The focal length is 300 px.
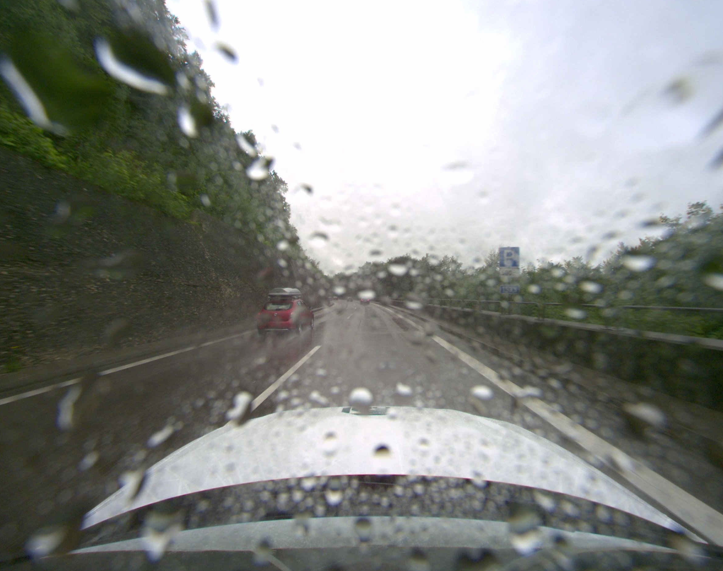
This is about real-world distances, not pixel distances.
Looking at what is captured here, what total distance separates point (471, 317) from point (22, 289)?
36.7 ft

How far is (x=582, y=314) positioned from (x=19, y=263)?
19412 mm

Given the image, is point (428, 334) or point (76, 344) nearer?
point (76, 344)

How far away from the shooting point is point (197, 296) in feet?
42.9

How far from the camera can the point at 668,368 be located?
3758mm

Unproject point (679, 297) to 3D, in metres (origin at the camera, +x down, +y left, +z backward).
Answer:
(0.70, -18.06, -16.79)

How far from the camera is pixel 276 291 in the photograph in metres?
10.9

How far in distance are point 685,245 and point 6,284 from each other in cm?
2847

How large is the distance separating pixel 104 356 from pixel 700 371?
1141 cm

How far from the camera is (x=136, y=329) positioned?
360 inches

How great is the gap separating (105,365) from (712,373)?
10.8 metres

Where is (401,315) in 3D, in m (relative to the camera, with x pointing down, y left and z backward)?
(2.29, -3.07, -22.40)

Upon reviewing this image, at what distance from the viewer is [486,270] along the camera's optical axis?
9.14m

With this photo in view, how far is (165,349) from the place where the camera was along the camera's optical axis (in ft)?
30.1

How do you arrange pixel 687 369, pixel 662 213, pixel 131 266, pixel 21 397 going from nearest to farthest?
1. pixel 687 369
2. pixel 21 397
3. pixel 131 266
4. pixel 662 213

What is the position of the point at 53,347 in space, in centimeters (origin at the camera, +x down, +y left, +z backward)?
(142, 710, -684)

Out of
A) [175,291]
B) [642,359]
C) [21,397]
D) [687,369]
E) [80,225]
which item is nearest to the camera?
[687,369]

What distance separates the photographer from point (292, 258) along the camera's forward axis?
1478 inches

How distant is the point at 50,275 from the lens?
7266 mm

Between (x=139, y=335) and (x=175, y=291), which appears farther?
(x=175, y=291)

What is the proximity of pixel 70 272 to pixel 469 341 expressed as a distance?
11.2 meters

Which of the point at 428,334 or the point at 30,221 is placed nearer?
the point at 30,221

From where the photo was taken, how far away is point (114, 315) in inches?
342
